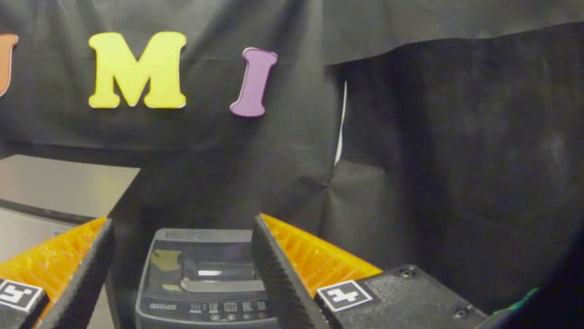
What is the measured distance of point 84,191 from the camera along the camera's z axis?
0.46m

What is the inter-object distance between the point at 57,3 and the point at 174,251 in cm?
106.5

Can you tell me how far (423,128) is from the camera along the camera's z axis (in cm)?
80.1

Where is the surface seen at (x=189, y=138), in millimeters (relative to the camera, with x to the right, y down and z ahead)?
(-373, -104, 1002)

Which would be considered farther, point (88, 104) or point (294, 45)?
point (294, 45)

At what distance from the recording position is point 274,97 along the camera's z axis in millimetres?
1074

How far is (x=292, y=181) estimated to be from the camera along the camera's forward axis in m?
1.16

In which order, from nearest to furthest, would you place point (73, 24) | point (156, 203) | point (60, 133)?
point (73, 24), point (60, 133), point (156, 203)

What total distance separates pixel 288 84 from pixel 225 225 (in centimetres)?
70.3

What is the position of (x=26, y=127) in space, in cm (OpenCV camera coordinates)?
(-98.1, -11.4, 74.3)

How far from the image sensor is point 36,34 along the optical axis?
2.072 feet

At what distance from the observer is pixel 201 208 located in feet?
3.73

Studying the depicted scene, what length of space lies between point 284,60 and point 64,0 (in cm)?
89.6

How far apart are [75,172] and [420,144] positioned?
94.4 centimetres

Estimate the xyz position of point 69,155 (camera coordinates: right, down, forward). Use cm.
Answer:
(-81.6, -0.1, 85.4)

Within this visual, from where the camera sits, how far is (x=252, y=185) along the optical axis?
1168 mm

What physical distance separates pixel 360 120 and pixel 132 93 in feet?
2.73

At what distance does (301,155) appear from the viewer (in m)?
1.13

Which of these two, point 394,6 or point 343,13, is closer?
point 394,6

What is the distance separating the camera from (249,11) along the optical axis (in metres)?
0.94

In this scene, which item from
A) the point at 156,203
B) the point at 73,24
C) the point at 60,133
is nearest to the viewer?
the point at 73,24

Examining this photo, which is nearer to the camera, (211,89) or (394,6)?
(394,6)

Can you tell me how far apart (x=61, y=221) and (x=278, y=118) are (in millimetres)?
865
